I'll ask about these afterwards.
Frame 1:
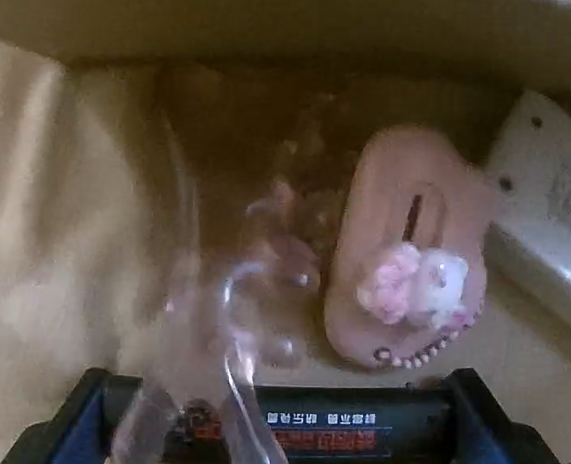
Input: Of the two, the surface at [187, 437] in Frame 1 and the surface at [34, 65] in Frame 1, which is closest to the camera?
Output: surface at [187, 437] in Frame 1
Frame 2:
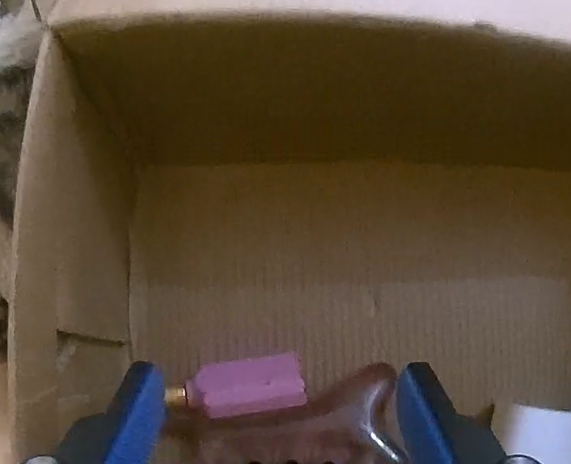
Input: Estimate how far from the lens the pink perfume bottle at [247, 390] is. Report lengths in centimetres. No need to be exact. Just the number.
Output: 18
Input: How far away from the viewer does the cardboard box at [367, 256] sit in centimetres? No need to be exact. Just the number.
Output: 22
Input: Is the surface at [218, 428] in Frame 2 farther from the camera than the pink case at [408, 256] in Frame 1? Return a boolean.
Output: true
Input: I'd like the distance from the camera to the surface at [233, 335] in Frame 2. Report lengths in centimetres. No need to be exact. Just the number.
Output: 20
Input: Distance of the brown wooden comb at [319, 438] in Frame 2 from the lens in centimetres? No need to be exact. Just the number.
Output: 18
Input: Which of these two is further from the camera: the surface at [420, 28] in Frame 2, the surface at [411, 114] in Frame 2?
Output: surface at [411, 114] in Frame 2
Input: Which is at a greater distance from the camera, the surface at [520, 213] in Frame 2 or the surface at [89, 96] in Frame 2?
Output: surface at [520, 213] in Frame 2
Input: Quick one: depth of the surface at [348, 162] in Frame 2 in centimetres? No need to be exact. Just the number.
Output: 22
